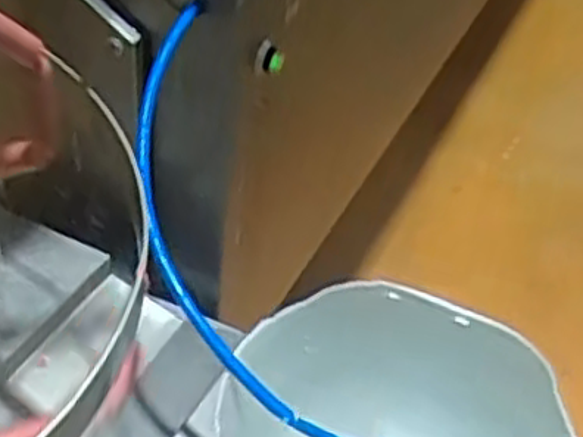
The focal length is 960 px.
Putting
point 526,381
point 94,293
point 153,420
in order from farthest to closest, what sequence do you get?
1. point 94,293
2. point 153,420
3. point 526,381

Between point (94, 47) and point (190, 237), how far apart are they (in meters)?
0.280

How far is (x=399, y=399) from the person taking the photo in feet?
2.984

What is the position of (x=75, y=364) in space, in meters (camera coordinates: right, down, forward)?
(-0.237, 0.161, 1.060)

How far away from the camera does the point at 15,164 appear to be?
0.746 m

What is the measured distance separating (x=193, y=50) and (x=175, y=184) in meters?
0.189

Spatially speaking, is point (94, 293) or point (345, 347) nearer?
point (345, 347)

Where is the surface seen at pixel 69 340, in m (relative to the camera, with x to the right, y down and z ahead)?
(-0.244, 0.135, 1.063)

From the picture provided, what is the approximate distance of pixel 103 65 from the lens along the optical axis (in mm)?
1035

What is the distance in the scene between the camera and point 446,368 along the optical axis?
0.899m

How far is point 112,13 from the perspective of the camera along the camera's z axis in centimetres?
100.0

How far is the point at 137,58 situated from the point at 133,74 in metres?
0.021

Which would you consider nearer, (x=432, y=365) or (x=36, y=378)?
(x=432, y=365)

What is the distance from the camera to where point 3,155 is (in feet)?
2.486

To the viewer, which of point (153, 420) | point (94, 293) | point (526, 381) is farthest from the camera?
point (94, 293)

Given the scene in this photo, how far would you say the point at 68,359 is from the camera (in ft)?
3.467

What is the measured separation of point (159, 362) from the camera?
1.160 metres

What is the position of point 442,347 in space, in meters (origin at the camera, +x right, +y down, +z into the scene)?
(0.144, 0.123, 0.902)

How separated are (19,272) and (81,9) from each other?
0.300 meters

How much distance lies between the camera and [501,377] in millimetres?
888

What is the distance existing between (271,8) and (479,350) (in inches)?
17.51

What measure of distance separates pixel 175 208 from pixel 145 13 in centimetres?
26.4

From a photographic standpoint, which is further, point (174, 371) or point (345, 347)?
point (174, 371)
